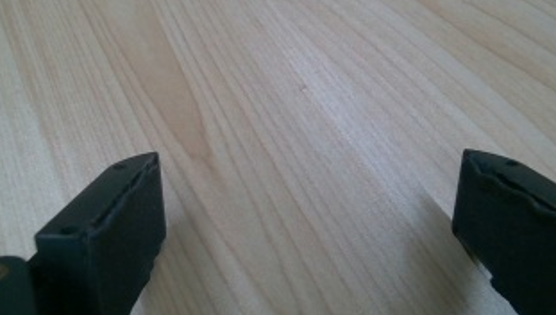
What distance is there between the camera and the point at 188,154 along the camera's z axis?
0.370ft

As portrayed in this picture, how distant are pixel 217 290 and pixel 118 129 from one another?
0.057 metres

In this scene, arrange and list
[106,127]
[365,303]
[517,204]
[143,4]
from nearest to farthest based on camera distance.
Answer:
[517,204], [365,303], [106,127], [143,4]

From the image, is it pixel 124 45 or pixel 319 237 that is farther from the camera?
pixel 124 45

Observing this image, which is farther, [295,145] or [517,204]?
[295,145]

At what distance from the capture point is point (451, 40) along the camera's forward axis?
0.439ft

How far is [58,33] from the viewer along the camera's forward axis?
13.5 centimetres

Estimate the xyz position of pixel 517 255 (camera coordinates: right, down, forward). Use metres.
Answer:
(0.044, 0.018, 0.071)

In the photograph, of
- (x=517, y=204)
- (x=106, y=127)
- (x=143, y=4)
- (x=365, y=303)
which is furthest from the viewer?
(x=143, y=4)

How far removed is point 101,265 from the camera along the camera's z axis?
0.063m

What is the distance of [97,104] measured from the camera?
0.397 feet

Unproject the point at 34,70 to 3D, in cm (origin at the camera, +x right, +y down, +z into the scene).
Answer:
(-8.1, -2.9, 12.7)

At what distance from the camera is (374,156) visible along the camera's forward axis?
11.3 centimetres

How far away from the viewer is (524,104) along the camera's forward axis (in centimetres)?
12.1

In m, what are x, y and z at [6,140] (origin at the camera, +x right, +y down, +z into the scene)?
(-0.082, -0.005, 0.115)

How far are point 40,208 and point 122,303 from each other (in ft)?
0.170

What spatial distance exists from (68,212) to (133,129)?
5.4 centimetres

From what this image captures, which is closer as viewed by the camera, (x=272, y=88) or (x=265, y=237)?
(x=265, y=237)

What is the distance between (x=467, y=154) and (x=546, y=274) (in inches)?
1.12

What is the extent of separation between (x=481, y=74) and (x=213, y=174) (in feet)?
0.304

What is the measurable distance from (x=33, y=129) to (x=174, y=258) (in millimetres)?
62

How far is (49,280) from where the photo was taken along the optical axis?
62 mm

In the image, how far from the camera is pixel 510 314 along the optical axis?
0.306 feet
